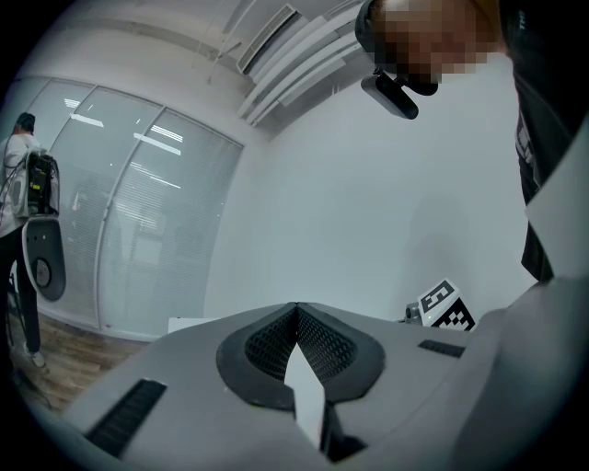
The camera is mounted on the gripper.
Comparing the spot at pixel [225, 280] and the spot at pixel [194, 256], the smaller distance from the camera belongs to the spot at pixel [194, 256].
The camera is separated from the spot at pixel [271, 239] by 43 inches.
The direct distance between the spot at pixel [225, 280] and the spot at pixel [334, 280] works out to 48 inches.
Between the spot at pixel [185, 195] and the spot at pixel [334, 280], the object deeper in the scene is the spot at pixel [185, 195].
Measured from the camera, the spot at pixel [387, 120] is 23 inches away.
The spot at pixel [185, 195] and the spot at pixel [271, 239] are 39 inches apart.
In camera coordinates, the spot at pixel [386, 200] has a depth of 21 inches.
